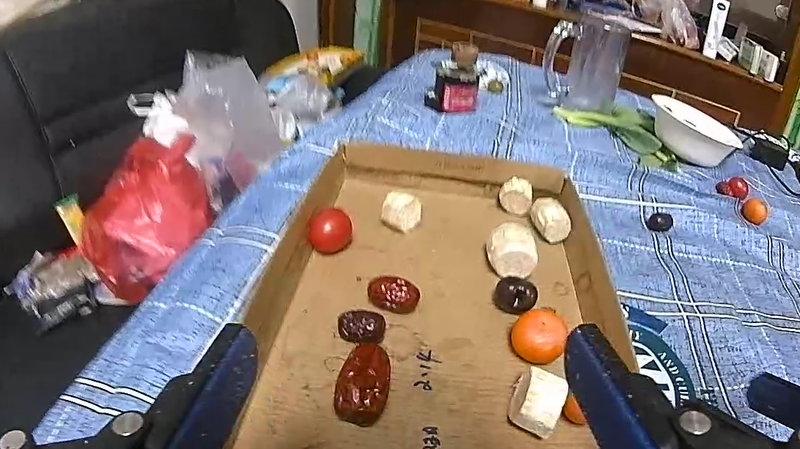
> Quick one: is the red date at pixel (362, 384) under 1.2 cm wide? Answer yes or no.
No.
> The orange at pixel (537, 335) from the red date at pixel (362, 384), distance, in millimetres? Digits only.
104
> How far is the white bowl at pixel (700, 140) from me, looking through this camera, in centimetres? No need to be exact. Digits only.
49
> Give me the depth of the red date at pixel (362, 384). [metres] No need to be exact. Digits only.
0.20
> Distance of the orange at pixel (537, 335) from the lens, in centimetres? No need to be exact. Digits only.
24
